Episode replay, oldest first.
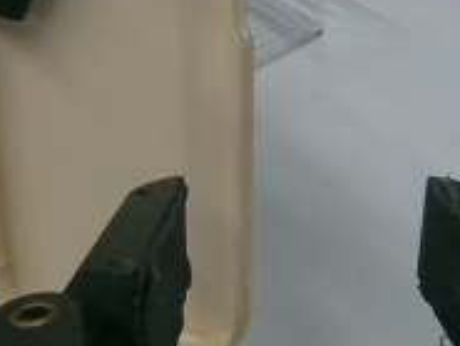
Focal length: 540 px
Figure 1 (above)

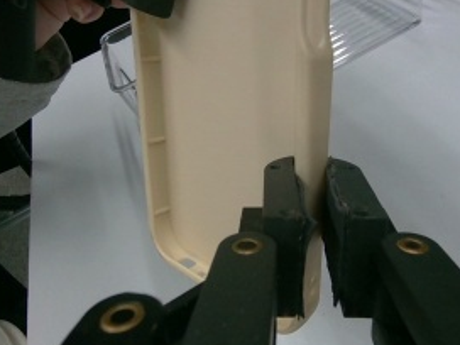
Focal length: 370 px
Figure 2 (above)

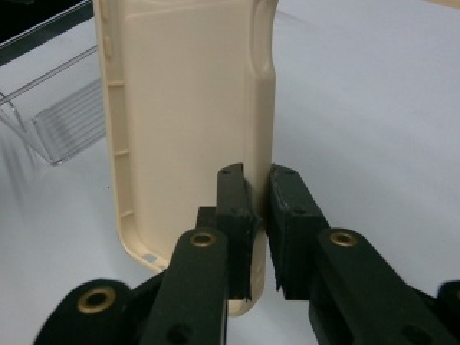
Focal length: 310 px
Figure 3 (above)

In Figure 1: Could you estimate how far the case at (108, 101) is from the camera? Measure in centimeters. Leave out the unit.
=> 14.7
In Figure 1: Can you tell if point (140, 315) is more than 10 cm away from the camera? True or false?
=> False
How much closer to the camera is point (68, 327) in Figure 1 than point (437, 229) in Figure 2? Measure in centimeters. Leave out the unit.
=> 12.3
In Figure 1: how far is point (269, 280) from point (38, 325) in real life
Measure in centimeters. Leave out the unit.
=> 17.8
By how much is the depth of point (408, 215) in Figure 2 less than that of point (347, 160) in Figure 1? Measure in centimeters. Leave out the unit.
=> 7.9
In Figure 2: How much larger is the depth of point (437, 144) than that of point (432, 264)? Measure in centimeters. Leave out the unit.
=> 16.1
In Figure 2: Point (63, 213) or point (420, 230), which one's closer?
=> point (420, 230)
